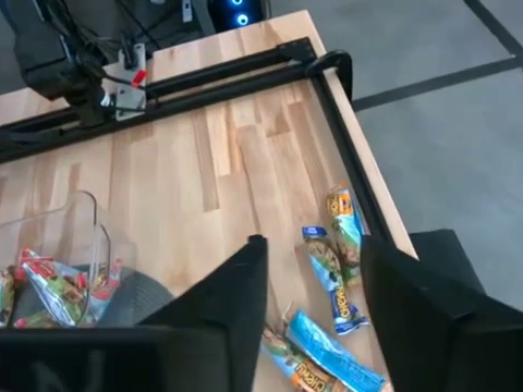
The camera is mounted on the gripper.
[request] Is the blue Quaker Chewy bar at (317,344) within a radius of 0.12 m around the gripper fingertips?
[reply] no
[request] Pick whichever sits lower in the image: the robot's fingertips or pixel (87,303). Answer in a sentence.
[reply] Pixel (87,303) is lower in the image.
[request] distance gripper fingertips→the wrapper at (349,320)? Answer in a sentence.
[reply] That's about 0.301 m.
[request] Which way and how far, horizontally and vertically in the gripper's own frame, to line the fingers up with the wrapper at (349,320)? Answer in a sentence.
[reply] The gripper should go 0.055 m right and 0.207 m down.
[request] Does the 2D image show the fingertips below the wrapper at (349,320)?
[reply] No.
